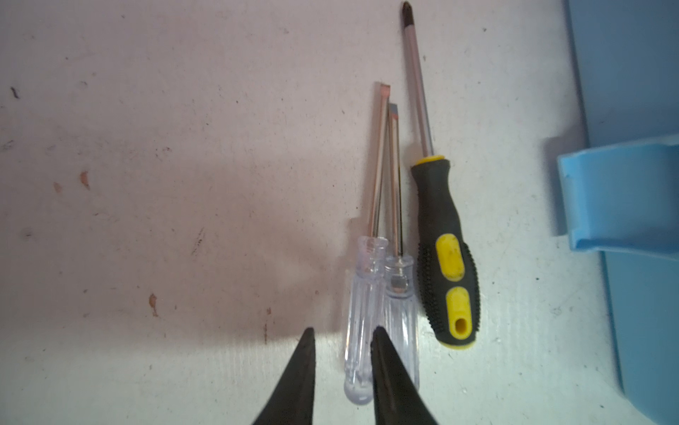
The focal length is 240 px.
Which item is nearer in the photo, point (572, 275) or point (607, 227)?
point (607, 227)

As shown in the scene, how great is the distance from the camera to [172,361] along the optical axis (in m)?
0.12

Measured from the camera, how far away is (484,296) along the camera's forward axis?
0.431ft

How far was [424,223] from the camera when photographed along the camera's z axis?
11.4 centimetres

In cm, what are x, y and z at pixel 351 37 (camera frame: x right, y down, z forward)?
(0.5, -8.1, 12.0)

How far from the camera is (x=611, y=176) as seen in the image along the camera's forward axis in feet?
0.36

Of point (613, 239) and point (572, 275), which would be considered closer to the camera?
point (613, 239)

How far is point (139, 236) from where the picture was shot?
11.6 cm

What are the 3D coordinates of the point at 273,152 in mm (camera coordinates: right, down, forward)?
(-34, -27, 119)

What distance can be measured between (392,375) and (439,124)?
0.11m

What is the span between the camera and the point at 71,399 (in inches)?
4.60

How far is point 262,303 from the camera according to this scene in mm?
122

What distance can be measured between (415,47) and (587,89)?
9.3cm

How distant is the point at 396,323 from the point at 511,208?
86mm

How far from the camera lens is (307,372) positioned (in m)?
0.07

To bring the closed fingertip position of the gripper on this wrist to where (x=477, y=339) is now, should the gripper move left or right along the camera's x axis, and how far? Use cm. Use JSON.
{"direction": "right", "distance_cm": 7.7}

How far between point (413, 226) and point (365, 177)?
0.04 metres

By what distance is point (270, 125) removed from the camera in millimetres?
118

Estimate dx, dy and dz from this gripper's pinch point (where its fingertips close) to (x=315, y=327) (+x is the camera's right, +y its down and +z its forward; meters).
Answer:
(-0.013, 0.007, 0.031)

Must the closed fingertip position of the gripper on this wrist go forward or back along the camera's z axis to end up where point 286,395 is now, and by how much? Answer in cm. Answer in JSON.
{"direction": "back", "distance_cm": 3.1}

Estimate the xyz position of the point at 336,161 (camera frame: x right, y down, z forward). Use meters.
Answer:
(-0.003, -0.023, 0.122)

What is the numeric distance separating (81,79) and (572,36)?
250 mm

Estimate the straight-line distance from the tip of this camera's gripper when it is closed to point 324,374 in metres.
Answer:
0.05

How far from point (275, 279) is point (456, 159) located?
0.367ft
